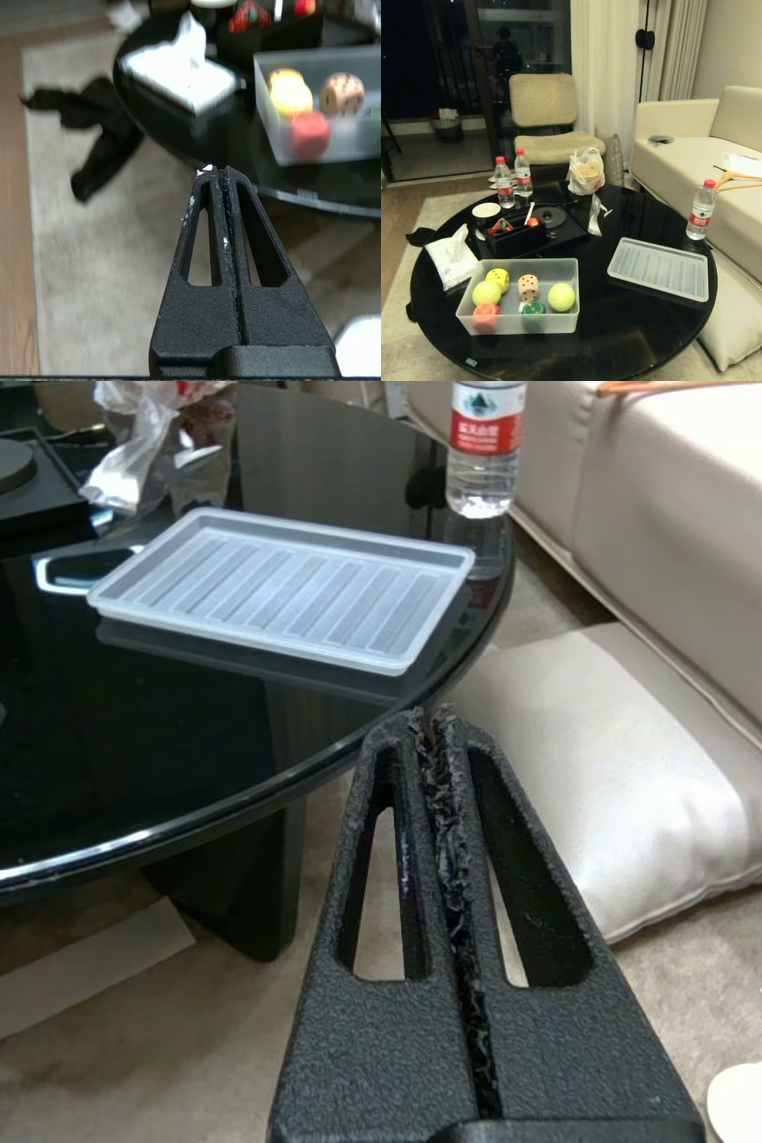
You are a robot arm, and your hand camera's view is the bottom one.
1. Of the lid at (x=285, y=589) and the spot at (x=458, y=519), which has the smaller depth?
lid at (x=285, y=589)
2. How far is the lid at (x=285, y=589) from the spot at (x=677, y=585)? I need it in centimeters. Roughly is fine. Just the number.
58
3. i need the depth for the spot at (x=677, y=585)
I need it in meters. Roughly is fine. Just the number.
1.01
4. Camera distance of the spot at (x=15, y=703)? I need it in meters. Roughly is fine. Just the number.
0.53
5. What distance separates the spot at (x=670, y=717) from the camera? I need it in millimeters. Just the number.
970
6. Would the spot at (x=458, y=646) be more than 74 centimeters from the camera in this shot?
Nope
